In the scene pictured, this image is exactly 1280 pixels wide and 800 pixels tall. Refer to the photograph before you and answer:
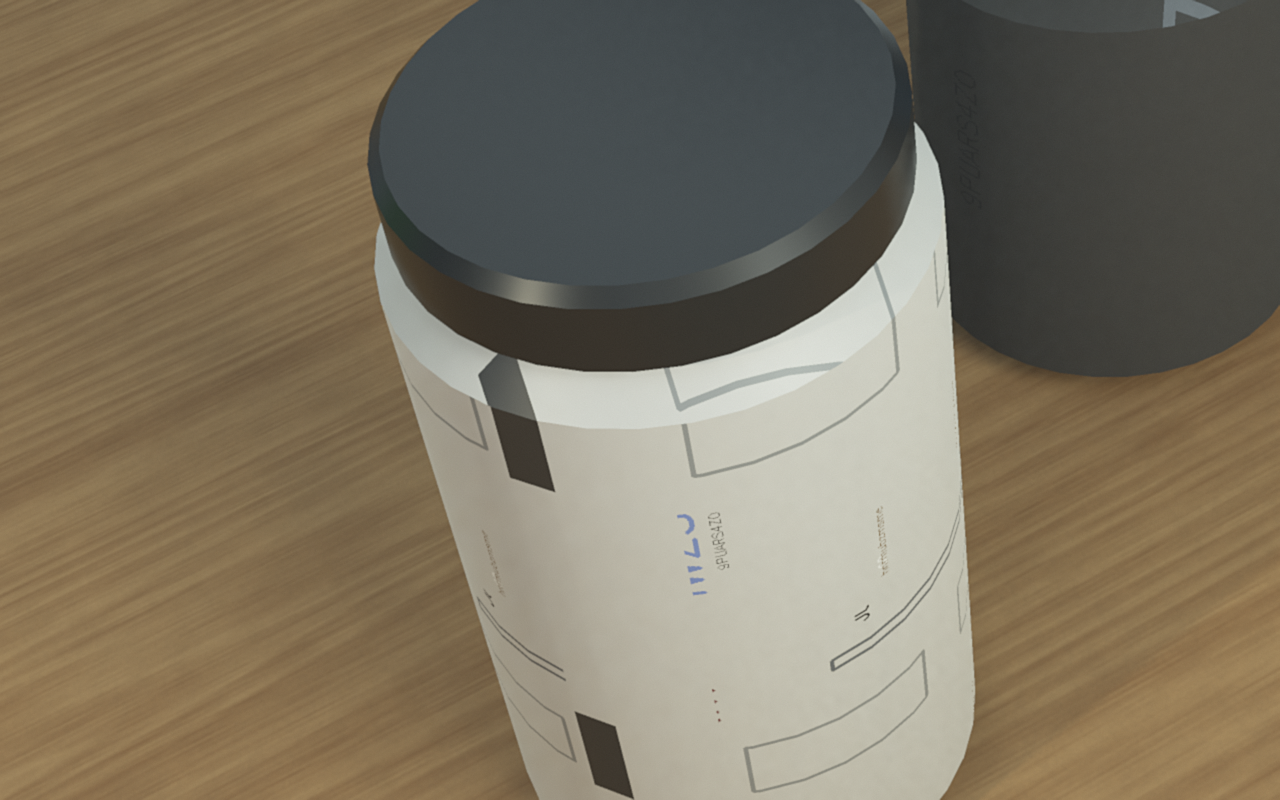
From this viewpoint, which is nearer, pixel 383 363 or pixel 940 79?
pixel 940 79

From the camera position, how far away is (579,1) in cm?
32.0

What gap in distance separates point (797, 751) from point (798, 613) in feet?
0.103

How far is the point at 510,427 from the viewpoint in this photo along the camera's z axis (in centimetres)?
29.9

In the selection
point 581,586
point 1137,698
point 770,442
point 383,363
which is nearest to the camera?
point 770,442

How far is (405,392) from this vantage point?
1.537 ft

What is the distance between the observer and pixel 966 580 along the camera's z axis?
0.368 metres

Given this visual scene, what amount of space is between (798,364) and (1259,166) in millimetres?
149

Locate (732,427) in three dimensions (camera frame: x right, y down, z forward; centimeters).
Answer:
(1.2, 0.3, 29.3)

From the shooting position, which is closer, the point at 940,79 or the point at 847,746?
the point at 847,746

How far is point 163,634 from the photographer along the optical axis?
0.434 m

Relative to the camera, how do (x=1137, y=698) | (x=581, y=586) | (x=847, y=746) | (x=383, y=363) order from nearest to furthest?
(x=581, y=586) → (x=847, y=746) → (x=1137, y=698) → (x=383, y=363)

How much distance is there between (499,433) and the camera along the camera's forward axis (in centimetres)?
30.2

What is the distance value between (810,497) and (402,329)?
0.190 feet

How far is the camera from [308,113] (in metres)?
0.534

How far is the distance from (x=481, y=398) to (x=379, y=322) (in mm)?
188

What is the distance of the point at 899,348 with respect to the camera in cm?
30.3

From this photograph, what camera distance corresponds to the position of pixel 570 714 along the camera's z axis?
0.348m

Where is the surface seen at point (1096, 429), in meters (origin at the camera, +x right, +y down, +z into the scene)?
(0.085, 0.005, 0.436)

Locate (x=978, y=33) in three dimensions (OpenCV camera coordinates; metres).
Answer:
(0.056, -0.061, 0.391)

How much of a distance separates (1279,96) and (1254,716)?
10.5 cm

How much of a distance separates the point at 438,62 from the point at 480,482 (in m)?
0.057
